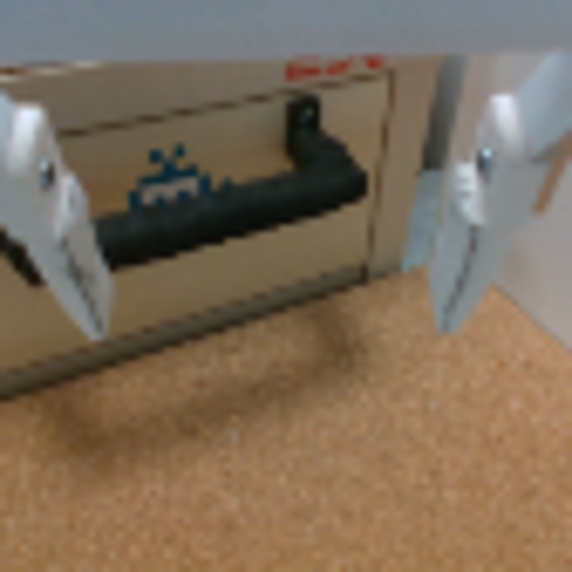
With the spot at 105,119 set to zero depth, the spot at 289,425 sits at 6.7 cm.
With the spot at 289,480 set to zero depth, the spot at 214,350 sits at 8.3 cm.
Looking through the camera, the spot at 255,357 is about 53.3 cm away.
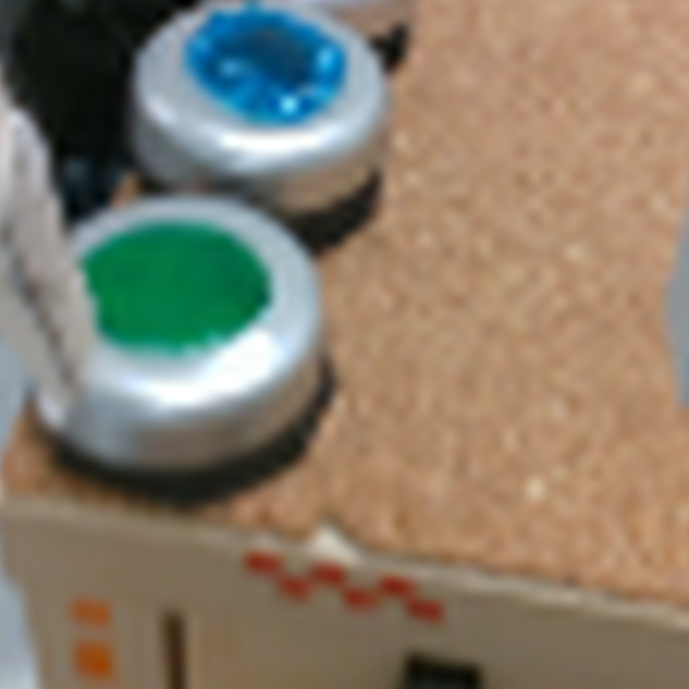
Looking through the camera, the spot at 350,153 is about 33.6 cm away.
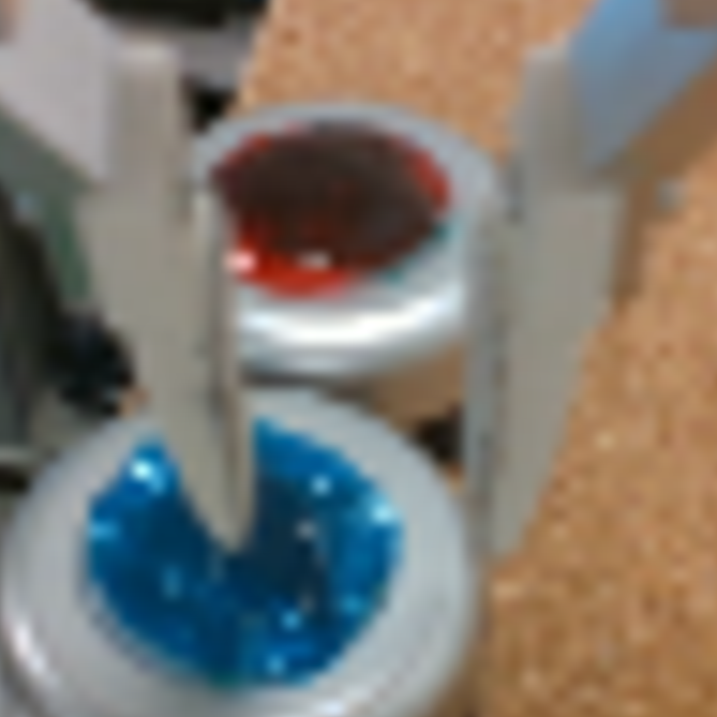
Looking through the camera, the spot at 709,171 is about 33.4 cm away.
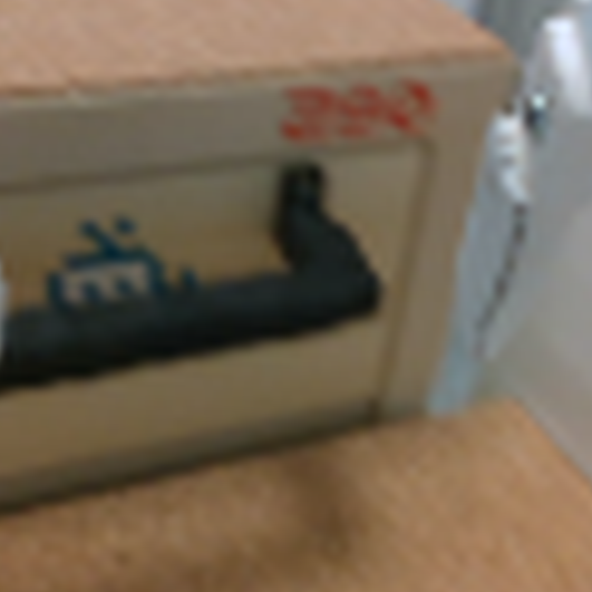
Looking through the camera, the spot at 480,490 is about 57.2 cm away.
